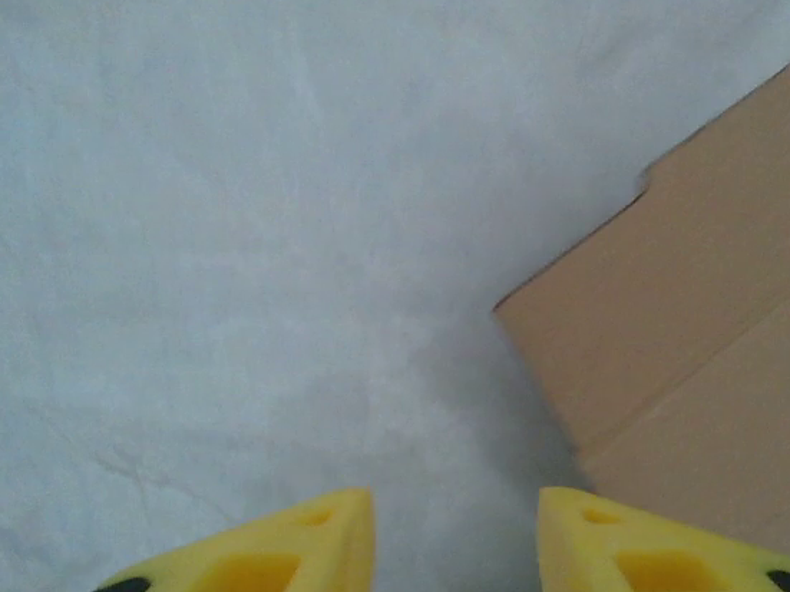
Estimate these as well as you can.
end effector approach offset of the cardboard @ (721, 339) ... 2 in
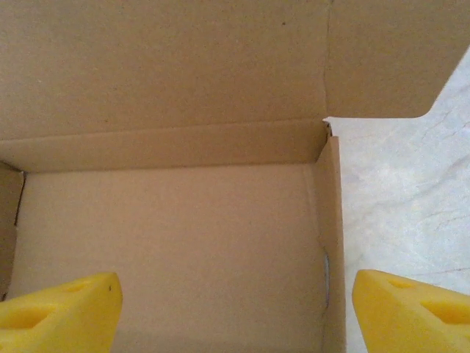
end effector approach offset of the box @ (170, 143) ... 5 in
